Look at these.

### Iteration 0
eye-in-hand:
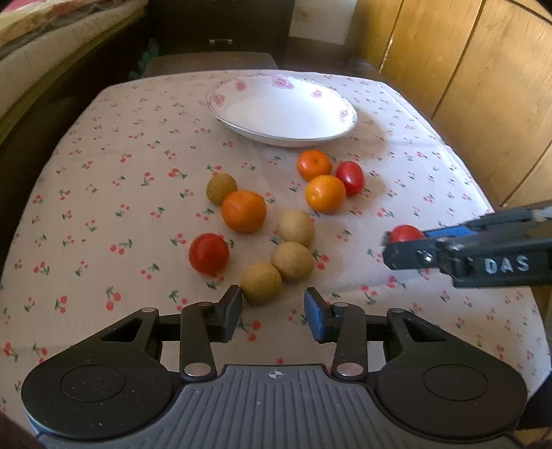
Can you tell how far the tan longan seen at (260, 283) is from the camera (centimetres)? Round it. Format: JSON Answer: {"estimate_cm": 16}

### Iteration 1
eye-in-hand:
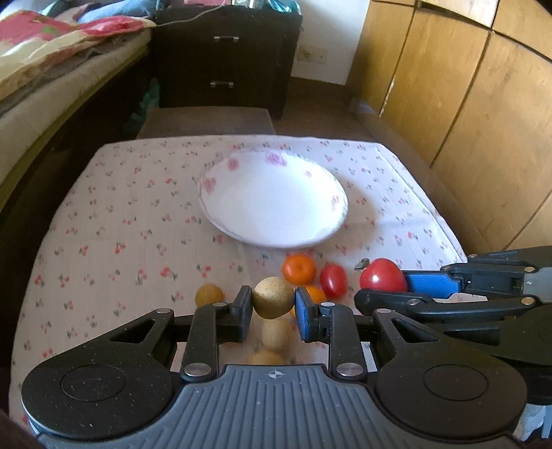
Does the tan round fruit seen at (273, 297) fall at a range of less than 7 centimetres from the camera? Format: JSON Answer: {"estimate": false}
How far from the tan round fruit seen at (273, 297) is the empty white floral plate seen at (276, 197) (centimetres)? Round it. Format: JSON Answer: {"estimate_cm": 22}
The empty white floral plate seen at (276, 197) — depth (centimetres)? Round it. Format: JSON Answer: {"estimate_cm": 34}
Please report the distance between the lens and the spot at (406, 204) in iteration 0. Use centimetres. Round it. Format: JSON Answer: {"estimate_cm": 25}

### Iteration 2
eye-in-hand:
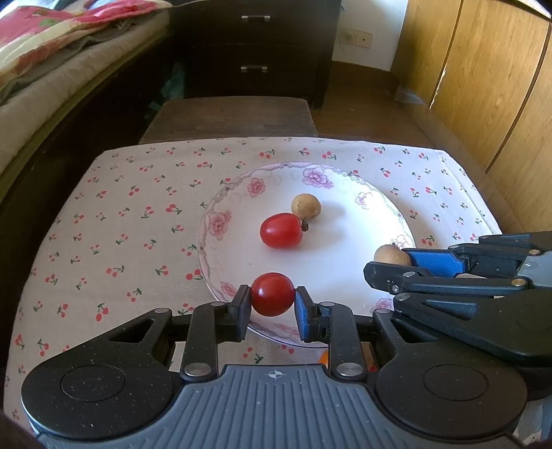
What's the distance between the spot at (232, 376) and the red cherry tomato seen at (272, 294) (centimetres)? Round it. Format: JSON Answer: {"estimate_cm": 8}

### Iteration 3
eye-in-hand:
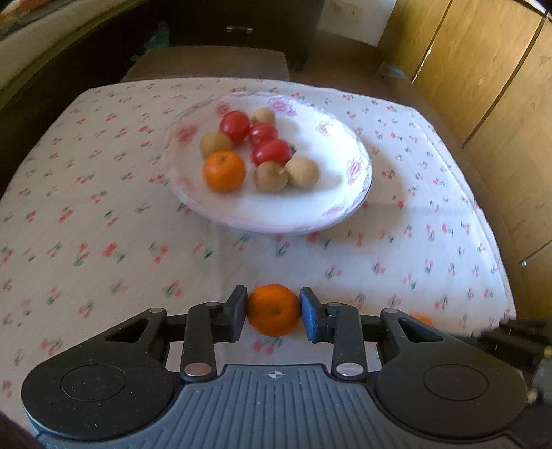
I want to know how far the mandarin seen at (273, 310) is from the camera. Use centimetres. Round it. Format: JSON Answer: {"estimate_cm": 14}
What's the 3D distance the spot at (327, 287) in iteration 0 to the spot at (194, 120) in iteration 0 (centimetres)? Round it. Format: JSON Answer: {"estimate_cm": 25}
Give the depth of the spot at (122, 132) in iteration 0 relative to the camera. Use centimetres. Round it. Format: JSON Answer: {"estimate_cm": 26}
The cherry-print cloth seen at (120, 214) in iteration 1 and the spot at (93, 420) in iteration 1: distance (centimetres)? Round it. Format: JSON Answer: {"estimate_cm": 30}
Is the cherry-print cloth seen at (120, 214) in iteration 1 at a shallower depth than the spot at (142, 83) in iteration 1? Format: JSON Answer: {"estimate": true}
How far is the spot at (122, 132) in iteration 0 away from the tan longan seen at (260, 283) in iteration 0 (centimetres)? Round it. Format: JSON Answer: {"estimate_cm": 26}
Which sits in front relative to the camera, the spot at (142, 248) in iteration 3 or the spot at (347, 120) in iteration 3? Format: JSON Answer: {"estimate": "spot at (142, 248) in iteration 3"}
